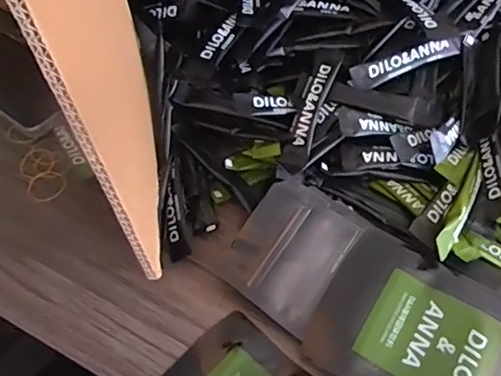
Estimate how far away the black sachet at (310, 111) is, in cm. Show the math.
Opposite edges: (331, 50), (289, 173)
Actual size ~ 11.7 cm
Apparent size = sqrt((331 - 289)**2 + (173 - 50)**2) = 130 px
Focal length ~ 480 px
Distance = focal length * actual size / apparent size = 480 * 11.7 / 130 = 43.2 cm
